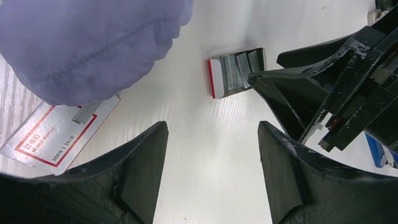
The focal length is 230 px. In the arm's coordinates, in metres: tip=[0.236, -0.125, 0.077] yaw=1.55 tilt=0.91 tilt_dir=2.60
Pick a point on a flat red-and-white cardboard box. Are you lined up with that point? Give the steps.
Flat red-and-white cardboard box: pixel (45, 139)
Going straight down, the gripper lands at: (170, 109)
Error right in the image ~ -0.093 m
Error up in the image ~ -0.008 m
Image right, in the arm's axes = (cos(yaw), sin(yaw)) = (cos(1.55), sin(1.55)) = (0.021, 1.000)
Image up, in the arm's axes = (-sin(yaw), cos(yaw)) = (-1.000, 0.021)
Move = error right * image right + error up * image up = -0.093 * (0.021, 1.000) + (-0.008) * (-1.000, 0.021) = (0.006, -0.093) m
Goal = tip + move = (0.236, -0.125) + (0.006, -0.093) = (0.242, -0.218) m
Length of the move = sqrt(0.006**2 + (-0.093)**2) = 0.093 m
Lined up (within 0.02 m)? 0.093 >= 0.02, so no
